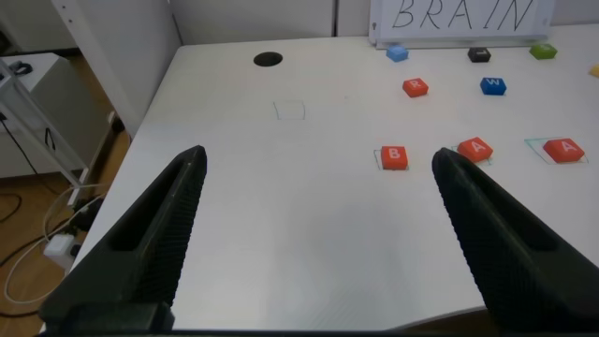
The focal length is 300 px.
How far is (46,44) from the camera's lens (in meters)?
2.081

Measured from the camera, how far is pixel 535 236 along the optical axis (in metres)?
0.080

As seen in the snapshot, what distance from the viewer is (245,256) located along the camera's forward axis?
32.3cm

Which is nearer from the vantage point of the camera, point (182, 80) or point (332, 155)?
point (332, 155)

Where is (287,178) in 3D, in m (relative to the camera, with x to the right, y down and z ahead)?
(-0.008, 0.014, 0.395)

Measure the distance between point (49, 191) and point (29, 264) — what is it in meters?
0.359

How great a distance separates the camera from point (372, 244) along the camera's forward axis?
0.327 m

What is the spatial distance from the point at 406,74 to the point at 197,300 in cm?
49.1

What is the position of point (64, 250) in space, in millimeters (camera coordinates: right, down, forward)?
(-766, 277, 997)

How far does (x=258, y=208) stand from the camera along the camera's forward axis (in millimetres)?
365

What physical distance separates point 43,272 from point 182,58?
102.4 centimetres

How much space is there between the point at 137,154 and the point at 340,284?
0.334 metres

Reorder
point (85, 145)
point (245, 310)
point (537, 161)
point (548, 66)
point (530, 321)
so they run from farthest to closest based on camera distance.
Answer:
1. point (85, 145)
2. point (548, 66)
3. point (537, 161)
4. point (245, 310)
5. point (530, 321)

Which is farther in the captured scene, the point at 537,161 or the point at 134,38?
the point at 134,38

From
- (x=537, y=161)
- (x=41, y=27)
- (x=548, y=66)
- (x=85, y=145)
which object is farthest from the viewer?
(x=41, y=27)

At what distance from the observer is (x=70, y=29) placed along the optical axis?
0.379 metres

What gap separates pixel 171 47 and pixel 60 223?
1024 mm

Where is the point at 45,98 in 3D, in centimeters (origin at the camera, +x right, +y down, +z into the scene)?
(-91.4, -25.2, 109.9)

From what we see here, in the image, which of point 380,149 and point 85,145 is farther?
point 85,145

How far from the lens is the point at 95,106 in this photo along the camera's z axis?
1.410 metres

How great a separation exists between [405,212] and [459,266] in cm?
7.7

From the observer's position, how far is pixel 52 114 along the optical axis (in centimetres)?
113.4

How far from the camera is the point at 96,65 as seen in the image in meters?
0.417
